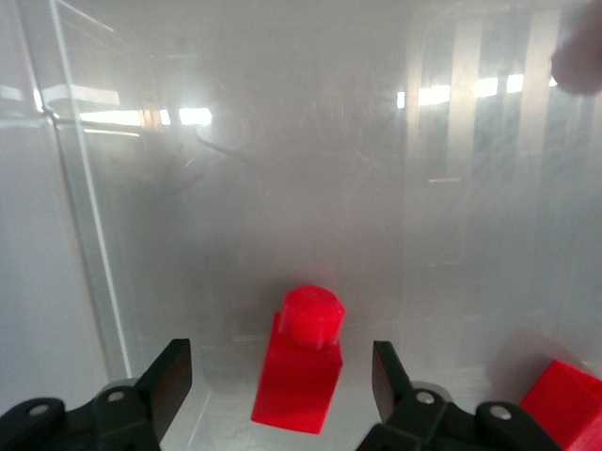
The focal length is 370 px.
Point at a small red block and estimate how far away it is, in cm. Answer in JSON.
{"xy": [299, 375], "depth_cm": 14.4}
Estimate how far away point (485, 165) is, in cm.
15.7
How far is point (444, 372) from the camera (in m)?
0.185
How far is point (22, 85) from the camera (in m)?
0.152
